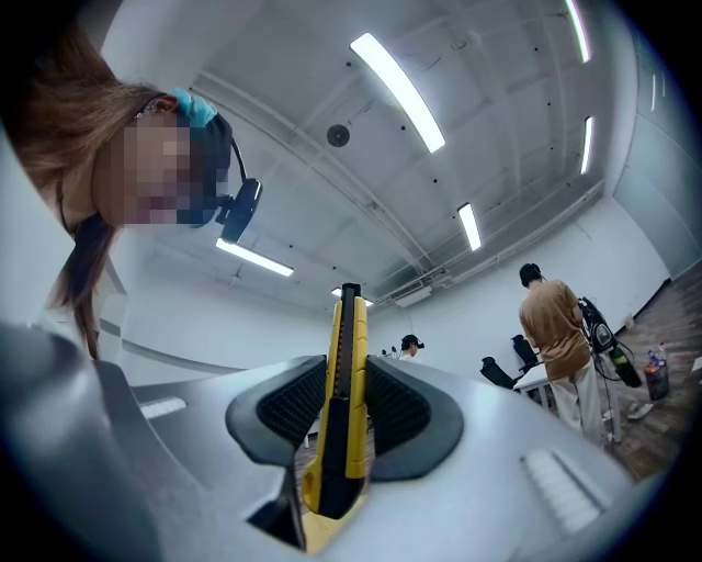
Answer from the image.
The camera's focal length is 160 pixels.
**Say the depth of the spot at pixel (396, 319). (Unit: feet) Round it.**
14 ft.

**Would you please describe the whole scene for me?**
A gripper holds a yellow-and-black utility knife in the foreground of a white-walled room with long ceiling lights. A person with long hair and headgear leans in at the upper left, with their face blurred out. Further back, a person in a brown top stands with their back to the camera, and another person wearing headgear is partly visible.

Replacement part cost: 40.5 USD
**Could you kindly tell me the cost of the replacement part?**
The replacement part costs 40.5 USD.

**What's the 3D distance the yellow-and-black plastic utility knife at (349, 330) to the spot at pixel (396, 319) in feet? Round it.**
14 ft.

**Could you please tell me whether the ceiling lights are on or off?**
The ceiling lights are on.

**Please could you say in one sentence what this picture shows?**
This fisheye picture shows a gripper holding a yellow-and-black tool in a bright room with several people.

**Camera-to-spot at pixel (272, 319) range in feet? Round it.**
10 ft.

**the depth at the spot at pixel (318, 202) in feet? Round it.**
7 ft.

